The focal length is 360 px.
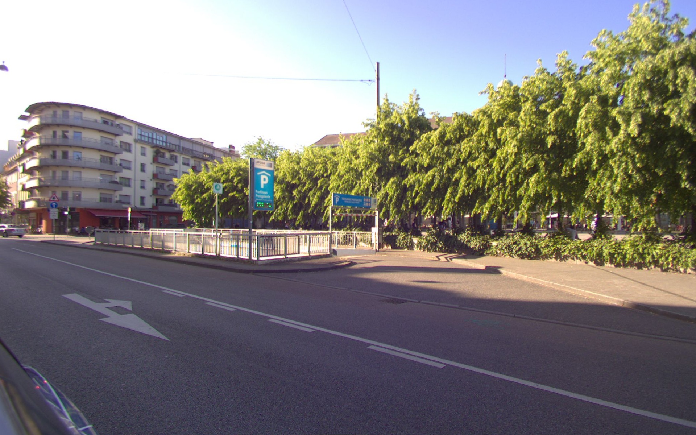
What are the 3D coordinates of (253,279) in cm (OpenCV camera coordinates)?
(-266, 183, 1085)

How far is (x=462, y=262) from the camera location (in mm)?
14115

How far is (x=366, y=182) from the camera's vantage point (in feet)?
69.0

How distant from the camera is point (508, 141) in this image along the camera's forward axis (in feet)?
43.9

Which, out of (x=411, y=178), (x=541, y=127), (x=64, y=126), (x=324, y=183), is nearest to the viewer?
(x=541, y=127)

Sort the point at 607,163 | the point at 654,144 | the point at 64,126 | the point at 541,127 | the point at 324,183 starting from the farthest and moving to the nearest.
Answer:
the point at 64,126 → the point at 324,183 → the point at 541,127 → the point at 607,163 → the point at 654,144

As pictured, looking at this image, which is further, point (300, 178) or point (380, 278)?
point (300, 178)

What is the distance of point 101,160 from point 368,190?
51.4 meters

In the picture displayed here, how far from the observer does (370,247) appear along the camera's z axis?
904 inches

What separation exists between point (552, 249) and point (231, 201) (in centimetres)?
2684

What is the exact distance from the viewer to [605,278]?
9.52 metres

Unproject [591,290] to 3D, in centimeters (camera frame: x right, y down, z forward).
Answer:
(553, 161, 802)

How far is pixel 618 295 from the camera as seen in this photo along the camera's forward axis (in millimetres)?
7594

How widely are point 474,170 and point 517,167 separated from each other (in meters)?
2.36

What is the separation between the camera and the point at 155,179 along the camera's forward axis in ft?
210

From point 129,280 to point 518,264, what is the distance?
1226cm

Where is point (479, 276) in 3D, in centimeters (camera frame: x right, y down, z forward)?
(407, 175, 1077)

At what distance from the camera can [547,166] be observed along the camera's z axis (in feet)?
41.8

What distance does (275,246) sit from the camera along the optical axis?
14.0 m

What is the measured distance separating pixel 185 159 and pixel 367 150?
62.6 meters

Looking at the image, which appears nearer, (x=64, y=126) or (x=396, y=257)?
(x=396, y=257)

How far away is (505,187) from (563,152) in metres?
2.44

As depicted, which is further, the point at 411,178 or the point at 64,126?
the point at 64,126
